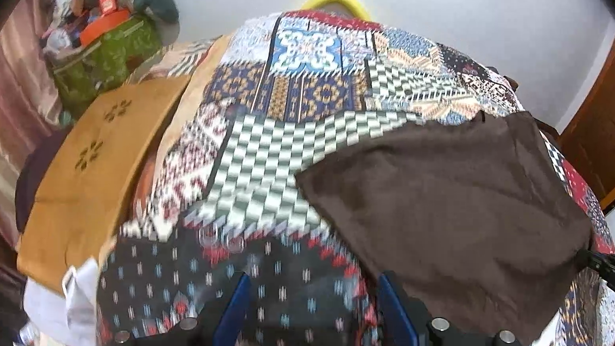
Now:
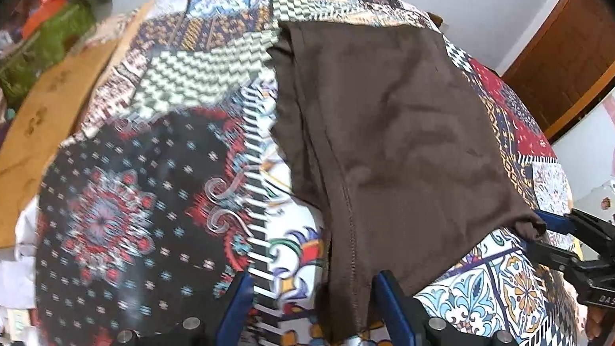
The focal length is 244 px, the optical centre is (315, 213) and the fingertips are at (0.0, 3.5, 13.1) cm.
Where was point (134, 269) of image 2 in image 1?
out of view
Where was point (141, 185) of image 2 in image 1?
[243, 333]
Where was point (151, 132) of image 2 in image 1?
[247, 254]
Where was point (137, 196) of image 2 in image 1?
[239, 345]
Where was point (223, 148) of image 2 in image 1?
[352, 318]
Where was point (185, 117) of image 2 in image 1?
[295, 252]
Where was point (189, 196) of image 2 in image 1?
out of view
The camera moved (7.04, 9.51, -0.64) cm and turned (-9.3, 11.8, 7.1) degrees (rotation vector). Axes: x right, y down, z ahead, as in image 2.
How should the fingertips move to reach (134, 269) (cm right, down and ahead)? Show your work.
In image 1: out of view, so can't triangulate
Estimated depth ≈ 13.9 cm
Right of the camera ≈ -13.3 cm
Down from the camera ≈ 4.1 cm
Offset = (right, down, depth) - fingertips = (-13.3, 4.1, 13.9) - (0.0, 3.5, 13.1) = (-13.3, 0.6, 0.8) cm
If I closed now, would that point be between the fingertips? no
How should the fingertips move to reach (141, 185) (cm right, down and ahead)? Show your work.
In image 1: (243, 333)
Lens distortion: too large to triangulate
Estimated depth ≈ 16.7 cm
Right of the camera ≈ -14.8 cm
Down from the camera ≈ -2.4 cm
Offset = (right, down, depth) - fingertips = (-14.8, -2.4, 16.7) - (0.0, 3.5, 13.1) = (-14.8, -5.9, 3.6) cm
If I closed now, would that point be between the fingertips? no
